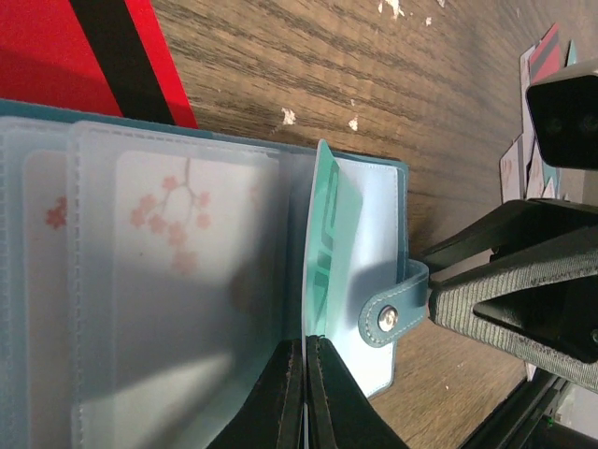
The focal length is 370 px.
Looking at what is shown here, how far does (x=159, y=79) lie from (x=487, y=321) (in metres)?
0.14

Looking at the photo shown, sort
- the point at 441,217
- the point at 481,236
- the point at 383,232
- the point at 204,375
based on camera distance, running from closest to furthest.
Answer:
the point at 204,375 → the point at 383,232 → the point at 481,236 → the point at 441,217

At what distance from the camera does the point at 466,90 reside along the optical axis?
20.4cm

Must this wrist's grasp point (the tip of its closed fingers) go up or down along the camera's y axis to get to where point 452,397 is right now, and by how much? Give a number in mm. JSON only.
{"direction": "down", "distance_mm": 79}

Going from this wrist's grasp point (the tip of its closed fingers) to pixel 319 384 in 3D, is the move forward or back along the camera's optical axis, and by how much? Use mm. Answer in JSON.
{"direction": "back", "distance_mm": 26}

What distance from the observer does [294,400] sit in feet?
0.22

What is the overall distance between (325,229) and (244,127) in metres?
0.04

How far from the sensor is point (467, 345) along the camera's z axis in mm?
251

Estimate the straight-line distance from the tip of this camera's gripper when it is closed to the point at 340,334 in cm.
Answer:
3.9

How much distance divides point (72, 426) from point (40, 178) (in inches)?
1.94

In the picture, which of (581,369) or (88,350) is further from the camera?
(581,369)

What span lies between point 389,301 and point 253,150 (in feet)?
0.25

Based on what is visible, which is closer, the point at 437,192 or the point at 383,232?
the point at 383,232

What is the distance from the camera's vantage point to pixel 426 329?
202 mm

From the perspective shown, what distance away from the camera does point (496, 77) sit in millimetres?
233

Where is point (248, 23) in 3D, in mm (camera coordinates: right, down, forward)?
(-15, -56, 101)

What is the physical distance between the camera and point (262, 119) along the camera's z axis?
108 millimetres

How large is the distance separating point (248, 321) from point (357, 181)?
65 millimetres

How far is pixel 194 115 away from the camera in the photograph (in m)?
0.09

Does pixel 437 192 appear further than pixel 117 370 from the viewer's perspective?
Yes

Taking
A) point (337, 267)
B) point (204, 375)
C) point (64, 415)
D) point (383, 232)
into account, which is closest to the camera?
point (64, 415)

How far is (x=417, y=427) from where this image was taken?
209 mm

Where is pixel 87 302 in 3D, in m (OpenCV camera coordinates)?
(-0.043, 0.015, 0.072)

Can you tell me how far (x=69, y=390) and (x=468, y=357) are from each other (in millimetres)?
252

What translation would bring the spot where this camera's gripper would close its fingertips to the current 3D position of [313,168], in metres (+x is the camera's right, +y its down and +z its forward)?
(0.003, -0.053, 0.019)

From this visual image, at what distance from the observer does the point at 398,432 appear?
0.19m

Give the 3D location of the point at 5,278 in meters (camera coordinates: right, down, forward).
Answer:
(-0.053, 0.009, 0.064)
